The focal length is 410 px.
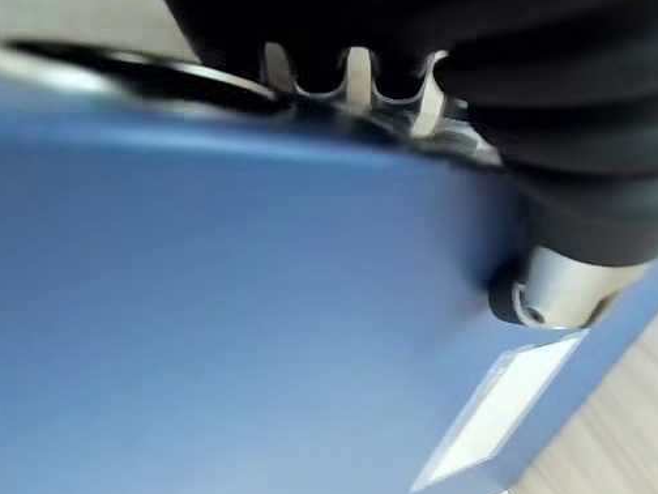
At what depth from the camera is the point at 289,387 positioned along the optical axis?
8.5 centimetres

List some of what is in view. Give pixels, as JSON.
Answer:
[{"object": "white label", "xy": [496, 411]}, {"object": "blue folder", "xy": [195, 337]}]

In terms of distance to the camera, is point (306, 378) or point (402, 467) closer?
point (306, 378)

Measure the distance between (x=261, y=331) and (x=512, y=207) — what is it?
0.193 ft

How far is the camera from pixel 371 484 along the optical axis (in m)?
0.14

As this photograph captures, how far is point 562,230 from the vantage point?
0.07 meters

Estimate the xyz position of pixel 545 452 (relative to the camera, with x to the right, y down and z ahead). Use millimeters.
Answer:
(151, 144, 266)

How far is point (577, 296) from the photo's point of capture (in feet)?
0.26

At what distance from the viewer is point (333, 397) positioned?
0.10 m

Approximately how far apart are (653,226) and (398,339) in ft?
0.18

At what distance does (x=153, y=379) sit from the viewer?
0.07 meters

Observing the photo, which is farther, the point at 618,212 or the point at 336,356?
the point at 336,356

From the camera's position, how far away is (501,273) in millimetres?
98

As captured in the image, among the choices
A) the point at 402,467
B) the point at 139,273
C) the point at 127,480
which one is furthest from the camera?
the point at 402,467

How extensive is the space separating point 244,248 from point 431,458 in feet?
0.45

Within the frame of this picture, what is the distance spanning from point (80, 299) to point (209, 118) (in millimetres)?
29

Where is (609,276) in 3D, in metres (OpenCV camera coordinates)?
(0.054, 0.006, 0.075)

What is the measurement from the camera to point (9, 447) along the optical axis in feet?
0.20
